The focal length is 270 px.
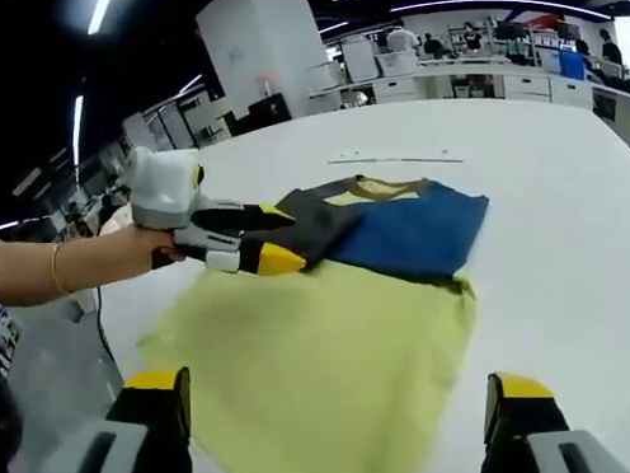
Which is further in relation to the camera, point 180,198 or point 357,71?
point 357,71

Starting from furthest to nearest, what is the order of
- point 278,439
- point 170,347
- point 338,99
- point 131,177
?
1. point 338,99
2. point 170,347
3. point 131,177
4. point 278,439

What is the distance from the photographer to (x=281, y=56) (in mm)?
2321

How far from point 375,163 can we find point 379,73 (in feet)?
6.81

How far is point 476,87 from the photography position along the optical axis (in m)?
3.31

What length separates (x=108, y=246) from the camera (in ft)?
0.70

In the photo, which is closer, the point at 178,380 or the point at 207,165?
the point at 178,380

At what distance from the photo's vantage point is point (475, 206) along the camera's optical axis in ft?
0.95

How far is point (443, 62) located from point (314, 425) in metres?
4.78

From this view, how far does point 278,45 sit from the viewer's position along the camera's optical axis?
226.4 cm

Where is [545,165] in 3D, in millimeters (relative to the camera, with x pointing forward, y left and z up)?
(316, -383, 126)

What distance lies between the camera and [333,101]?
112.06 inches

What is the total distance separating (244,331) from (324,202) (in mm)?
237

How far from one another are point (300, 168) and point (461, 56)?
16.556 feet

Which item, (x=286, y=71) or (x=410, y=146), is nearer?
(x=410, y=146)

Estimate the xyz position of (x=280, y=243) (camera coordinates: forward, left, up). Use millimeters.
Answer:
(366, 48, -10)

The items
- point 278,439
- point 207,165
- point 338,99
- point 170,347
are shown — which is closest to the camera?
point 278,439

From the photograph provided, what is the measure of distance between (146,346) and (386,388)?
31.3cm

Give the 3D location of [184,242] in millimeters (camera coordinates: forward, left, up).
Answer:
(228, 121, -4)

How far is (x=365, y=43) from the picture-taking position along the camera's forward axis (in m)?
1.87

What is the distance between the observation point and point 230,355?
0.24m

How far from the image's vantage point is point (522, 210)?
26.2 cm

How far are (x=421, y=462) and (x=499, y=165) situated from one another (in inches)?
17.02
